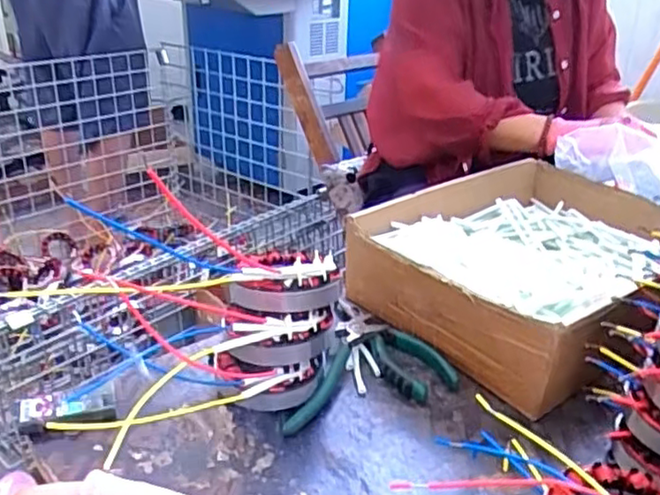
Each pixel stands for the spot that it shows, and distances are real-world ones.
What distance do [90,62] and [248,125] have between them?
15.83 inches

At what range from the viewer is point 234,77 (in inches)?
61.17

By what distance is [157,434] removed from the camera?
49.2cm

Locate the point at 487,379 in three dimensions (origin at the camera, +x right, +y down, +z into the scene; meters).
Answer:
(0.130, 0.109, 0.543)

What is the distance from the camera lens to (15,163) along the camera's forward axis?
1.74m

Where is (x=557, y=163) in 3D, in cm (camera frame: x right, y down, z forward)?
(27.6, -10.1, 79.1)

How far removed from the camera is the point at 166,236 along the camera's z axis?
1783 mm

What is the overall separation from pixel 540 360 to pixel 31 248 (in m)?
1.42

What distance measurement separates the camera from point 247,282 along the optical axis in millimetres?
485

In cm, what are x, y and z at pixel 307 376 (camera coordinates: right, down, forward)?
(-1.8, 10.0, 51.3)

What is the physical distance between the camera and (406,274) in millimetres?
575

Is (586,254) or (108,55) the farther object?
(108,55)

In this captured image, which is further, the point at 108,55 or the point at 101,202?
the point at 101,202

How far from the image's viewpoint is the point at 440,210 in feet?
2.29

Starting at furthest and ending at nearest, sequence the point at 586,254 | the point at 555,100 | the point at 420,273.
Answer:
the point at 555,100 > the point at 586,254 > the point at 420,273

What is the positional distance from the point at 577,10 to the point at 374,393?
77.6 centimetres

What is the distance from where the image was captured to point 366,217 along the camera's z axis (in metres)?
0.65

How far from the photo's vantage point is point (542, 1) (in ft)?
3.22

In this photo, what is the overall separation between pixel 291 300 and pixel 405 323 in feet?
0.52

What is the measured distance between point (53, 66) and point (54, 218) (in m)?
0.38

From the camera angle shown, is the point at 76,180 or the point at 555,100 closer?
the point at 555,100

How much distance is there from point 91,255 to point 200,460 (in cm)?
119.9

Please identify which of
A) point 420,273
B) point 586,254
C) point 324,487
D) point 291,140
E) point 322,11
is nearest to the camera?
point 324,487
